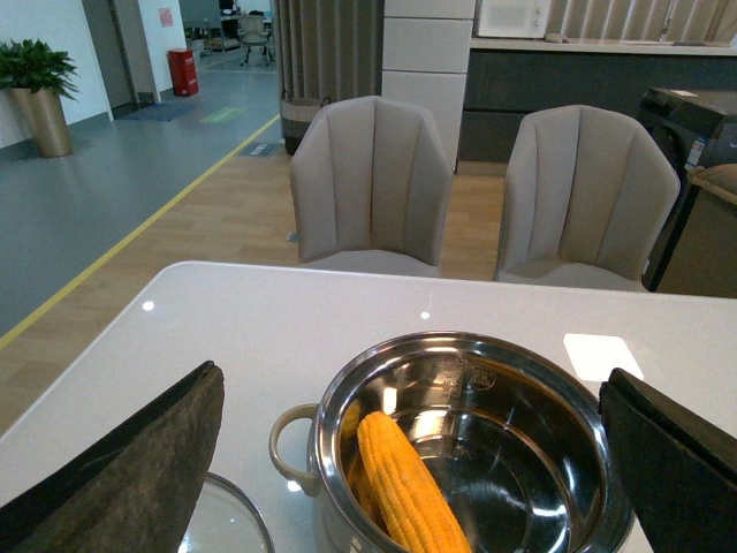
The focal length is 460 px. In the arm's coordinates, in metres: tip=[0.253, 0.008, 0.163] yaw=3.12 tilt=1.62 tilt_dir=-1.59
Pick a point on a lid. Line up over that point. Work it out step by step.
Lid: pixel (226, 523)
Spot straight below the gripper: below the picture
Gap right in the picture ~ -0.128 m
Gap up in the picture ~ 0.194 m
Picture right, in the arm's axes = (cos(yaw), sin(yaw)) = (cos(3.12), sin(3.12)) = (-1.000, 0.022)
Picture up, in the arm's axes = (-sin(yaw), cos(yaw)) = (-0.022, -1.000)
Move = gap right * picture right + gap up * picture up = -0.128 * (-1.000, 0.022) + 0.194 * (-0.022, -1.000) = (0.124, -0.197) m
New position = tip + move = (0.253, 0.008) + (0.124, -0.197) = (0.377, -0.189) m
Length of the move = sqrt(0.124**2 + (-0.197)**2) = 0.233 m
Already lined up (within 0.02 m)? 0.233 >= 0.02, so no
